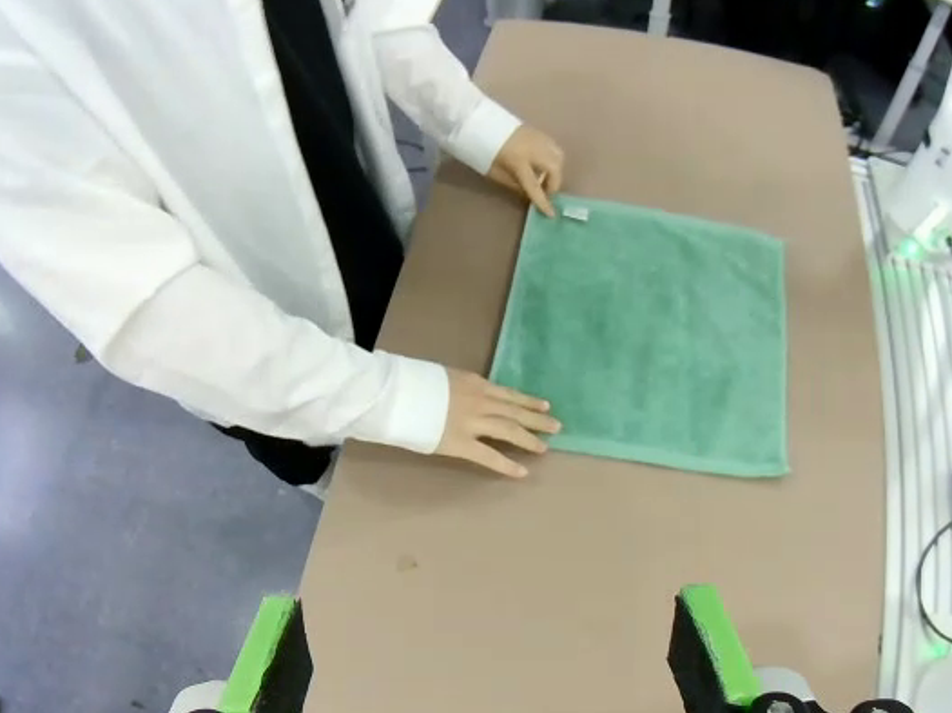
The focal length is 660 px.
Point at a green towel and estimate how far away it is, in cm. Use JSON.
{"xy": [646, 316], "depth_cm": 74.3}
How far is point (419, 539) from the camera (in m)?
0.65
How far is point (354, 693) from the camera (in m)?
0.59
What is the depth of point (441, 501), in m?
0.67
